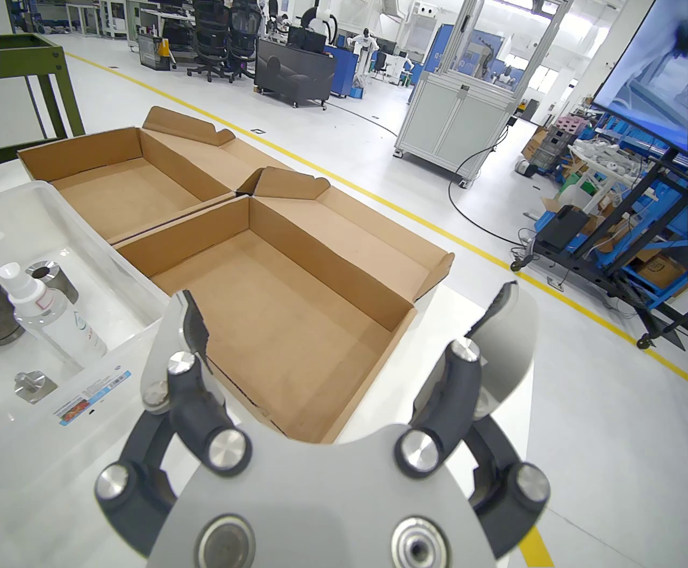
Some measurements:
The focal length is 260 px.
Question: In the actual world, the surface at (251, 116) is how far from the surface at (283, 84)? [metres] No need to be exact. Digits only.
Answer: 0.9

Question: Looking at this photo, what's the depth of the surface at (607, 257)? [metres] No need to be exact. Digits only.
Answer: 1.7

Question: Of the surface at (283, 84) and the surface at (295, 390), which lies nearer to the camera?
Answer: surface at (295, 390)

Question: How far does the surface at (512, 157) lie from the point of view of this shot? [metres] No need to be exact. Digits only.
Answer: 4.3

Question: Which one's nearer, the surface at (416, 220) or the surface at (379, 400)?
Answer: surface at (379, 400)

Question: Estimate the distance from the camera to the surface at (251, 116). [metres] No need to be exact. Digits only.
Answer: 2.7

Question: distance between the surface at (379, 400) and the surface at (295, 390)? [metres] No need to be exact. Digits only.
Answer: 0.1

Question: What's the as-the-crow-flies distance from the surface at (416, 220) to the surface at (607, 257)? [metres] No need to be exact. Digits only.
Answer: 1.4

